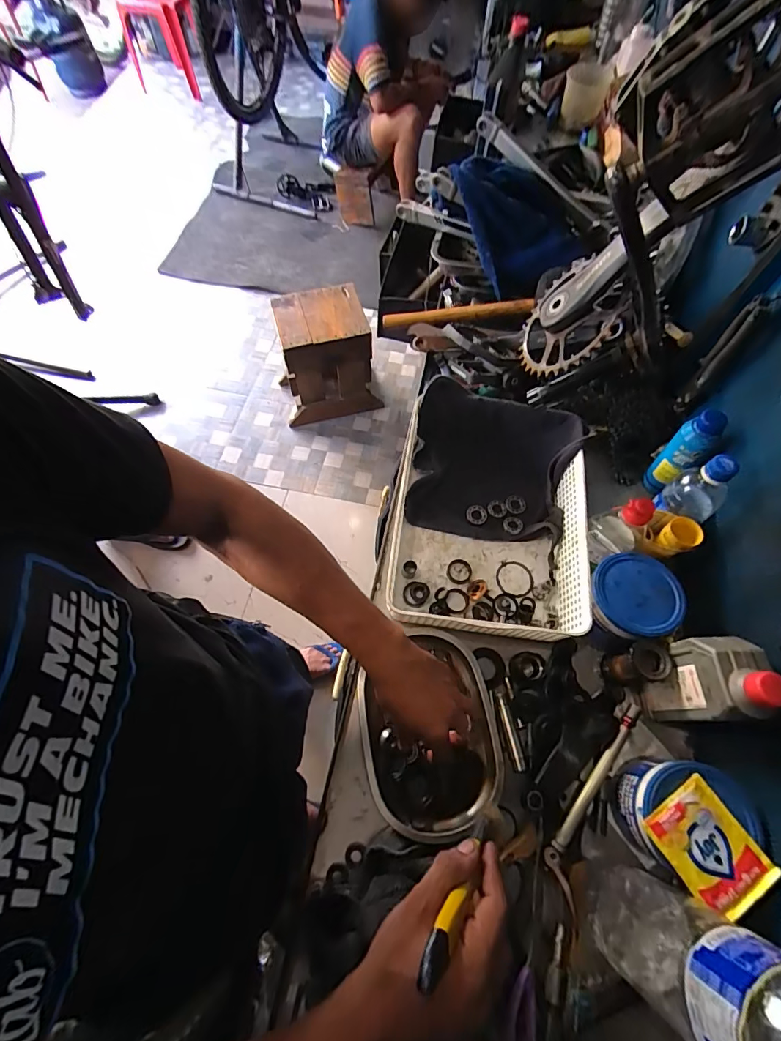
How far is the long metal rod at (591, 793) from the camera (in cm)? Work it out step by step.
Edge pixels: (638, 706), (547, 865)
Actual span ≈ 20.7 cm
Span in pixels = √((638 - 547)² + (865 - 706)²) = 183 px
Focal length ≈ 440 px
Depth = focal length · actual span / span in pixels = 440 · 20.7 / 183 = 49.8 cm
